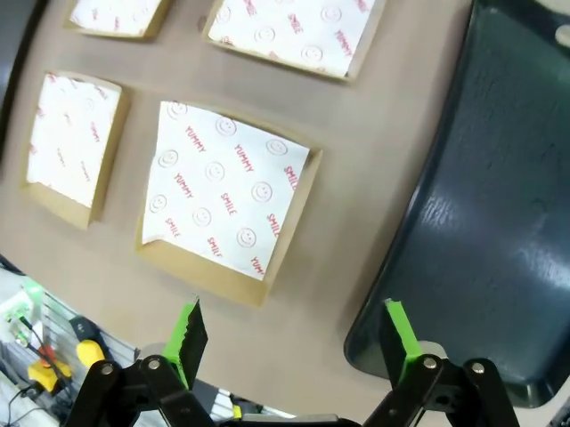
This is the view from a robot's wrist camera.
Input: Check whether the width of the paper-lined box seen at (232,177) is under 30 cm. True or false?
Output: True.
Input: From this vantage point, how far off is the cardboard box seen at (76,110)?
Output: ~28.6 cm.
